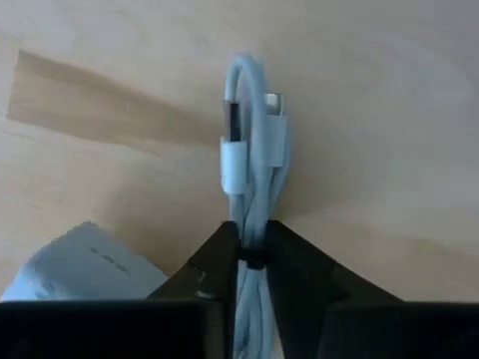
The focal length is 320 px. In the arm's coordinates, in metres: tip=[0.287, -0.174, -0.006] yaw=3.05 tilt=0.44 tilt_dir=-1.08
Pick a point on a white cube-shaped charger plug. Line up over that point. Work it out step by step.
White cube-shaped charger plug: at (83, 268)
Spot straight below the gripper: (258, 238)
Gap right in the image ≈ -0.049 m
Gap up in the image ≈ -0.007 m
Image right, in the arm's axes = (cos(yaw), sin(yaw)) = (cos(3.05), sin(3.05)) = (-0.996, 0.091)
Image up, in the arm's axes = (-sin(yaw), cos(yaw)) = (-0.091, -0.996)
Move = gap right * image right + gap up * image up = -0.049 * (-0.996, 0.091) + (-0.007) * (-0.091, -0.996) = (0.049, 0.003) m
New position = tip + move = (0.287, -0.174) + (0.049, 0.003) = (0.336, -0.171) m
Length of the move = sqrt(0.049^2 + 0.003^2) = 0.049 m
Already lined up (within 0.02 m)? 0.049 >= 0.02, so no
